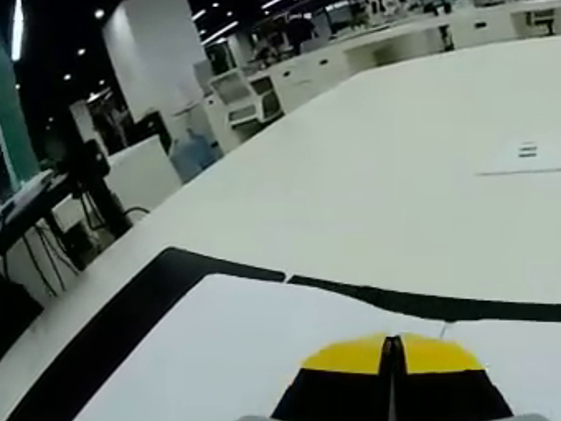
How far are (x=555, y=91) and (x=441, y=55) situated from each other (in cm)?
47.0

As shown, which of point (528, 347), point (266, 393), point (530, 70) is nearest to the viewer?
point (528, 347)

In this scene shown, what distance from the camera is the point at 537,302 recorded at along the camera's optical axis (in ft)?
0.352

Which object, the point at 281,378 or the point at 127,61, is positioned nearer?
the point at 281,378

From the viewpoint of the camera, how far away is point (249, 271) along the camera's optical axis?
23.7 cm

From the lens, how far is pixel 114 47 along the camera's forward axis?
13.534 feet

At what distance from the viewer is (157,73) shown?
4.065 m

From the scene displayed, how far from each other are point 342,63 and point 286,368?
7.726 feet

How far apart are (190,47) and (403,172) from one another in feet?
15.904

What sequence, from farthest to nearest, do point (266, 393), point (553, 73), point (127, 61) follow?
point (127, 61)
point (553, 73)
point (266, 393)

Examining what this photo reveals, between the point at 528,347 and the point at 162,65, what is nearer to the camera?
the point at 528,347

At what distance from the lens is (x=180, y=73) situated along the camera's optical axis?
13.997 ft

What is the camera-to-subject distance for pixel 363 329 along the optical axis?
0.138 m

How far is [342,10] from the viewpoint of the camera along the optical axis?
4.843 meters

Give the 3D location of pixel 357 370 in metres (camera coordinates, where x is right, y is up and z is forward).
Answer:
(0.018, -0.044, 0.087)

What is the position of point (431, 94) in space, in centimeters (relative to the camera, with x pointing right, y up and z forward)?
(19.8, 15.8, 42.0)

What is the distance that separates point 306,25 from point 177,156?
2643 millimetres

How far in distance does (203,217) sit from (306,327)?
9.55 inches

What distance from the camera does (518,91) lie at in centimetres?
30.7

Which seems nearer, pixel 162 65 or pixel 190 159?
pixel 190 159

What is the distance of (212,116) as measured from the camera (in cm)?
336.7

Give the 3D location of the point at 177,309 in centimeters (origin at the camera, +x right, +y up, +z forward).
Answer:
(-7.6, -6.8, 23.3)

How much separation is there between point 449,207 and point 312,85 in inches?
95.24
